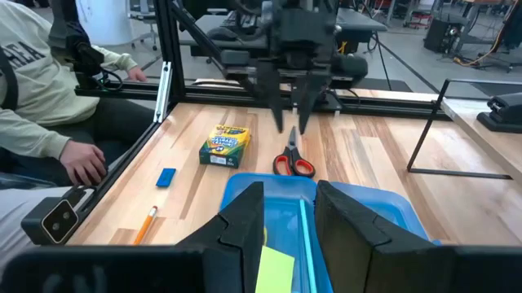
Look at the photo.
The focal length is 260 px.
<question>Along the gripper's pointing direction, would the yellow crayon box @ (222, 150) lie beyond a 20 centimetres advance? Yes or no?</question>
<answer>Yes</answer>
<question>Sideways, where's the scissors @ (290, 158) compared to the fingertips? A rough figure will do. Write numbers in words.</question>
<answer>Right by four centimetres</answer>
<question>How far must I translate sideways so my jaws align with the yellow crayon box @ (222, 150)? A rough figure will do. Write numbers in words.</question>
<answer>Left by nine centimetres</answer>
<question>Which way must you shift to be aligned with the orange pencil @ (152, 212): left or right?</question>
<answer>Left</answer>
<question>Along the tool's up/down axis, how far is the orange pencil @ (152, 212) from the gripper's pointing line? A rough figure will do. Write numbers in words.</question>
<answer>Down by seventeen centimetres</answer>
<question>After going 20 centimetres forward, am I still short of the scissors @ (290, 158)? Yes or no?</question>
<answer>Yes</answer>
